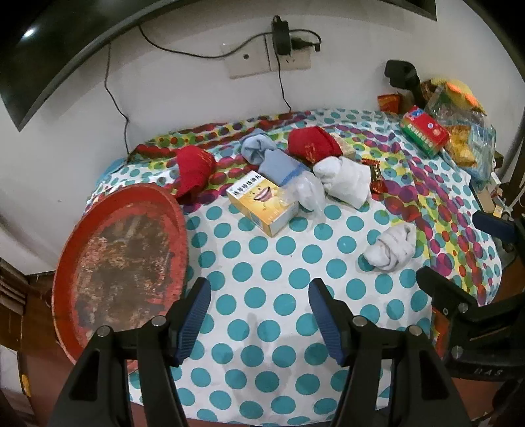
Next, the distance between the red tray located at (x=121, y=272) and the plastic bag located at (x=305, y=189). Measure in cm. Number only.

29.5

